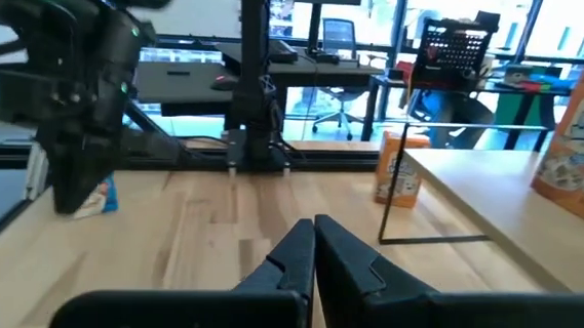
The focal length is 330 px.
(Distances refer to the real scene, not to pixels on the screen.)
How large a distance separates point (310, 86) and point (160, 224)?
2.393ft

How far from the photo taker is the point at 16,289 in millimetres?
347

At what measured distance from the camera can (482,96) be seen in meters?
3.237

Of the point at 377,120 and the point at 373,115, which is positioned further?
the point at 377,120

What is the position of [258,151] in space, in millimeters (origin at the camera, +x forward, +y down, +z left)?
(662, -25, 68)

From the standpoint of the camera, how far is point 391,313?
0.155ft

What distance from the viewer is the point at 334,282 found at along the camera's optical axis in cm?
7.8

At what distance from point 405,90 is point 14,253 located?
362.7cm

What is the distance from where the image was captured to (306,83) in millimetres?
1064

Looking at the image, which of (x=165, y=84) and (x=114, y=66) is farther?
(x=165, y=84)

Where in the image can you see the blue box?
(103, 195)

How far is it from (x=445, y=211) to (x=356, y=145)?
0.314m

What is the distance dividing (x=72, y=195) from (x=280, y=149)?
43.3 centimetres

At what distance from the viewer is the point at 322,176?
681mm

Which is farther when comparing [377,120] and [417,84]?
[377,120]

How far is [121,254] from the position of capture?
41.4 centimetres

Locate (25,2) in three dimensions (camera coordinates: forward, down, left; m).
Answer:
(0.245, -0.122, 0.202)

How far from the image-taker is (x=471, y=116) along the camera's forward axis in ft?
9.999
